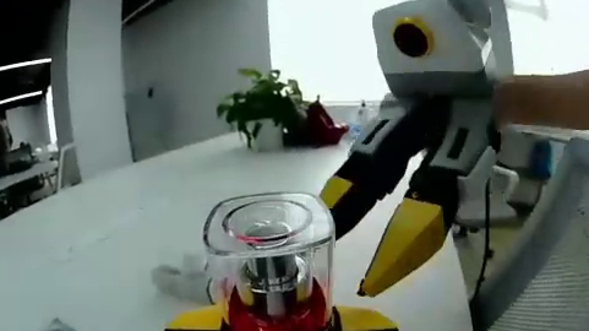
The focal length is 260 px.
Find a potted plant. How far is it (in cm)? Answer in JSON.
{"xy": [261, 112], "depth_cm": 97.7}
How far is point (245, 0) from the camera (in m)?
2.264
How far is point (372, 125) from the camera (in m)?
0.171
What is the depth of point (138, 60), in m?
2.894
